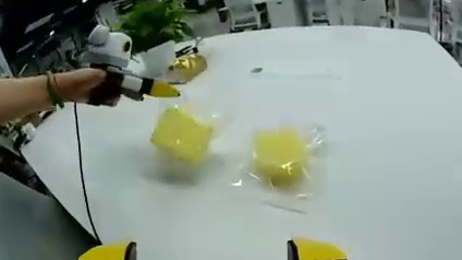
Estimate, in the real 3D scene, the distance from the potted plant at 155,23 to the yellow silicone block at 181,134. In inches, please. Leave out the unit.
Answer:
24.7
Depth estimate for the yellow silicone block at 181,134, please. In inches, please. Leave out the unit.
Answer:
15.5
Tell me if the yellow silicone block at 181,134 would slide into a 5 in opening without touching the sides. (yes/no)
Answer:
yes
